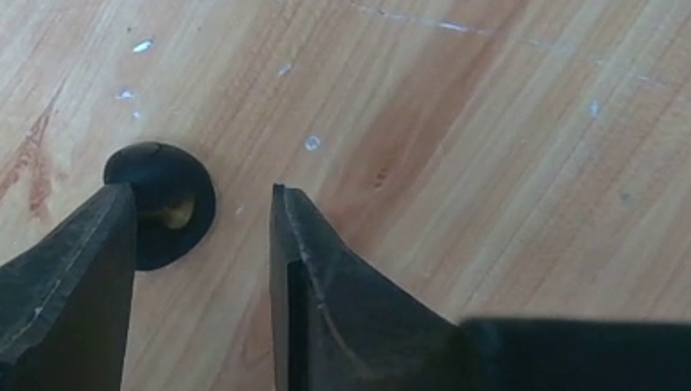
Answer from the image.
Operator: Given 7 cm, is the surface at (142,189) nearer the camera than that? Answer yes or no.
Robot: No
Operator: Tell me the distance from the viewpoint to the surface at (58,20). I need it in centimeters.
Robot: 14.9 cm
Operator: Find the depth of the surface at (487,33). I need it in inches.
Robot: 6.1 in
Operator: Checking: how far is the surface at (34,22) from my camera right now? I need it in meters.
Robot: 0.148 m
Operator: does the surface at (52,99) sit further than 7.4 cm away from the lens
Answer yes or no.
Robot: Yes
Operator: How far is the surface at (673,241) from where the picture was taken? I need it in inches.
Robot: 6.8 in
